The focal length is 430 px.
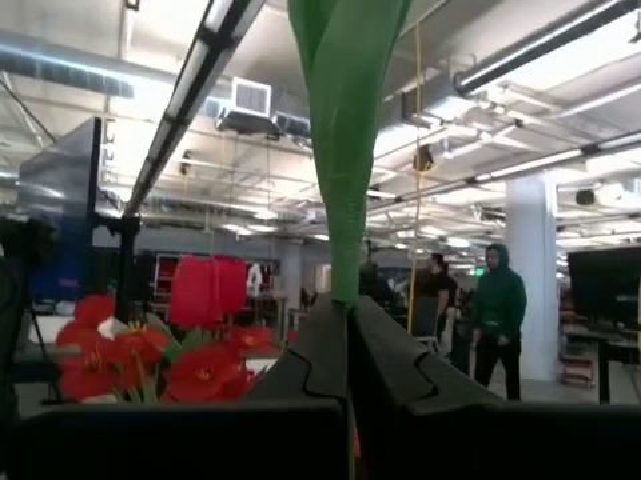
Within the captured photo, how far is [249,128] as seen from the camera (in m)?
3.84

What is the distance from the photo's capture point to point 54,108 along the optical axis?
3.94 metres

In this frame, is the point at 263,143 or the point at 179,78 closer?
the point at 179,78

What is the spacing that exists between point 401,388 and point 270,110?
12.342 feet

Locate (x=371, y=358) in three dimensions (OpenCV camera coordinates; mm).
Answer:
(9, 21, 75)

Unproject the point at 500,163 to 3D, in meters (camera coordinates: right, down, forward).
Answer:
(1.699, -0.727, 4.145)

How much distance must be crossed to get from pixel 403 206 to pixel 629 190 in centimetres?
218.4

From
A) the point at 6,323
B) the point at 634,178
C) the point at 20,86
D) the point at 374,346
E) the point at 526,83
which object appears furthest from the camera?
the point at 634,178

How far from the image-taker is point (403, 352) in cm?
7.4

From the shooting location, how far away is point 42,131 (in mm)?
4343

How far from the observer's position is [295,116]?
12.429 feet

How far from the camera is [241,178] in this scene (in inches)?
188.02

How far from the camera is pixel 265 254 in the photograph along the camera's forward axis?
4.73 m

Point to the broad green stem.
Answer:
(342, 147)

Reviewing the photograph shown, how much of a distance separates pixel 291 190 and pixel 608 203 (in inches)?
128.09

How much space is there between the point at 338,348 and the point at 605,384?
3.19m

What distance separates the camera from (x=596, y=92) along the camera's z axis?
3.21m

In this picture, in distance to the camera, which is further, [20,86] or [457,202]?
[457,202]
